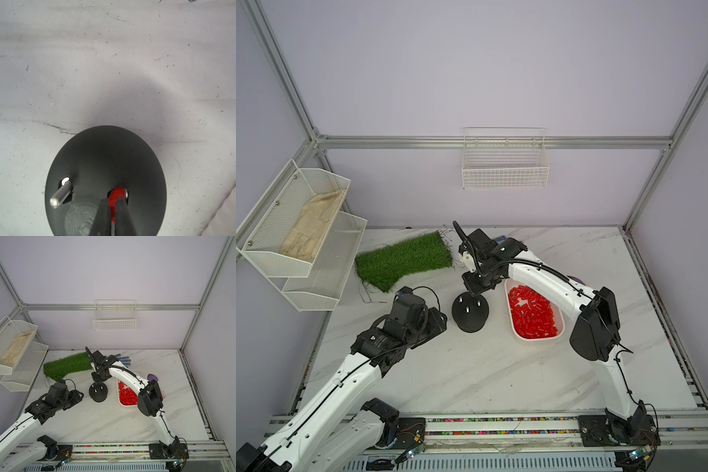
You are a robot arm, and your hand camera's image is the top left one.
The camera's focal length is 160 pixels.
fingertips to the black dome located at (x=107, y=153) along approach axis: 38 millimetres
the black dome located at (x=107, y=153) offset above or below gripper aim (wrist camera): Up by 6 millimetres
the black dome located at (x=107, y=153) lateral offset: Left by 3 millimetres
